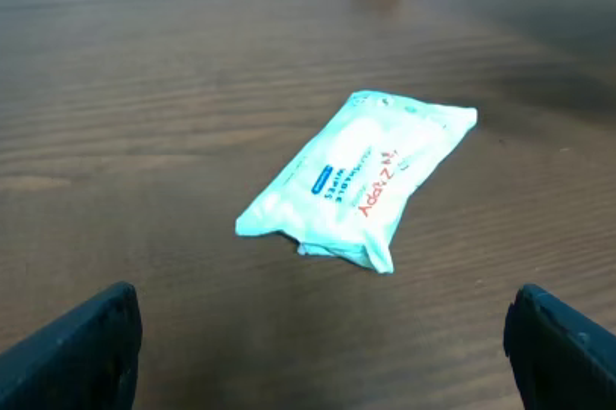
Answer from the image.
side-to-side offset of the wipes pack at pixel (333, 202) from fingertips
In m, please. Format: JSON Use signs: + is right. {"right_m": 0.007}
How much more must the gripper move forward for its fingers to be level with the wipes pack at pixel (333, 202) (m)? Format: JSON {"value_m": 0.134}
